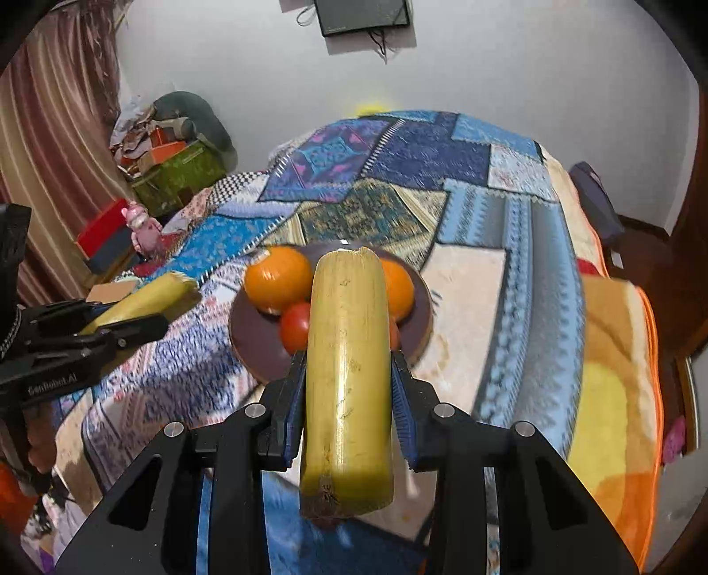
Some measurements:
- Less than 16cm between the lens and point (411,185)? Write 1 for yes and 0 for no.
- 0
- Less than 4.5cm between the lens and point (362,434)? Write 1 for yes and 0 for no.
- 0
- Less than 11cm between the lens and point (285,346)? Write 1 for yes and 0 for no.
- 0
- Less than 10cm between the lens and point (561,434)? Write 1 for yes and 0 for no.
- 0
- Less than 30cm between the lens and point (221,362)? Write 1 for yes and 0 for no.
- 1
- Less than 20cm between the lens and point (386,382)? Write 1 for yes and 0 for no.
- 1
